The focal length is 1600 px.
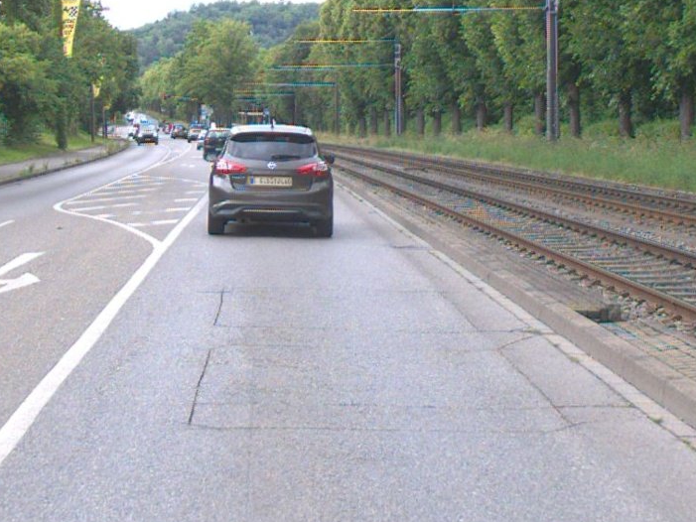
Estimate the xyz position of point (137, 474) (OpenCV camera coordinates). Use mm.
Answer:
(-916, 883, 7060)

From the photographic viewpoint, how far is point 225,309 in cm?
1348

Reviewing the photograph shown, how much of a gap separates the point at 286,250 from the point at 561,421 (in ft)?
38.1

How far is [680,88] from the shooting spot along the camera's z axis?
50941mm

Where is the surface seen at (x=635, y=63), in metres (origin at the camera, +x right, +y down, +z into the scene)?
(10.25, -6.71, 56.87)

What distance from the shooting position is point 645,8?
50.9 m

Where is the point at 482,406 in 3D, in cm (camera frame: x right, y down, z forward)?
(75, 77, 906)

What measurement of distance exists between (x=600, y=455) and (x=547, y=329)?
4.78 m

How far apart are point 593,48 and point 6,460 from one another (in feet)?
174

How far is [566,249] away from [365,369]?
40.8ft

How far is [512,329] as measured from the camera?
40.9 ft

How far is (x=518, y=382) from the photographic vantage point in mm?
9798

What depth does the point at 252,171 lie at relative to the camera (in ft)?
70.8

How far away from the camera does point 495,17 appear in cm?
7392

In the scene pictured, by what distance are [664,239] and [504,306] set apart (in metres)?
9.34

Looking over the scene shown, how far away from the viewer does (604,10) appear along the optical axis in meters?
57.0

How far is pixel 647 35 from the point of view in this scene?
51167 millimetres

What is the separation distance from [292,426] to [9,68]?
65.8 metres
